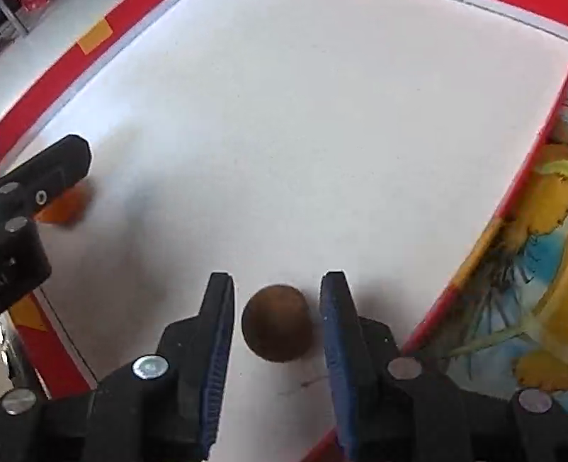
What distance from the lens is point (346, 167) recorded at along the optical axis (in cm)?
16.8

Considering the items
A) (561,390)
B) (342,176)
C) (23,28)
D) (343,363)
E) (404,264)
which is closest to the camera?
(343,363)

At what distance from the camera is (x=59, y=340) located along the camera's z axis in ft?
0.54

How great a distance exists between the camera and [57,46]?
2246mm

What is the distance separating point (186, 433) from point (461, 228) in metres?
0.11

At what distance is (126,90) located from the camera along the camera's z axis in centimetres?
23.6

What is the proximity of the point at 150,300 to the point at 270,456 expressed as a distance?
0.08 metres

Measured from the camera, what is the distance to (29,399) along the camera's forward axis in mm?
68

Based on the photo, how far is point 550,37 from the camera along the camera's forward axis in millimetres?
165

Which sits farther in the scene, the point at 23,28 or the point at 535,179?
the point at 23,28

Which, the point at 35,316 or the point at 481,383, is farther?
the point at 35,316

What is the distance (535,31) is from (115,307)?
230 mm

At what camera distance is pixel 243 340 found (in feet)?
0.49

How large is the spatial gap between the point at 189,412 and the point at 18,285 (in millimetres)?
59

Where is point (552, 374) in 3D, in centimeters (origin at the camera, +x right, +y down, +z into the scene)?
(8.3, 4.7, 11.3)

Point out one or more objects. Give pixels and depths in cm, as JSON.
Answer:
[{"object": "brown fruit", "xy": [277, 322], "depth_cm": 13.2}]

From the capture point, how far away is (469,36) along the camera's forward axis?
0.18 meters

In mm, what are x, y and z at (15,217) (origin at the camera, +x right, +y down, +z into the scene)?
(-79, -2, 111)
